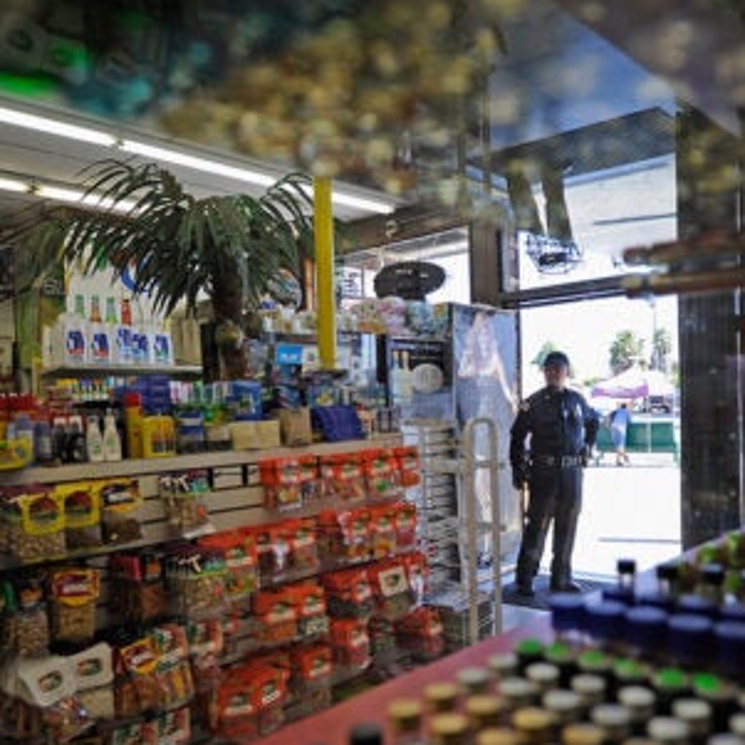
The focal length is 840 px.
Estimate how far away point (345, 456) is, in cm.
419.3
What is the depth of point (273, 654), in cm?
392.8
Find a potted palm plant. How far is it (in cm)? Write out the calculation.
Location: (184, 243)
Edges: (38, 219), (300, 266)
Apparent size = sqrt((300 - 38)^2 + (266 - 219)^2) = 266 px
True size ≈ 120.0 cm
Distance = focal length * true size / apparent size = 840 * 120.0 / 266 = 378.9 cm
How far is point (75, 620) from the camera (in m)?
3.10
